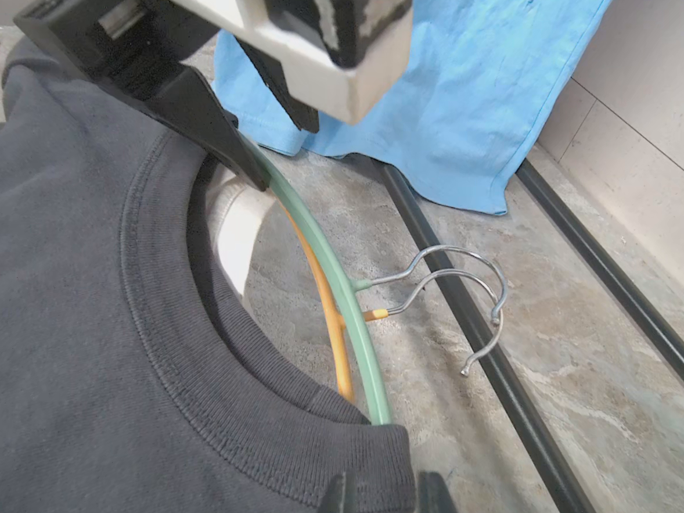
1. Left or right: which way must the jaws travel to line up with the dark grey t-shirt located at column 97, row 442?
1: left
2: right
1: left
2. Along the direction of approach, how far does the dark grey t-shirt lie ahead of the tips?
20 millimeters
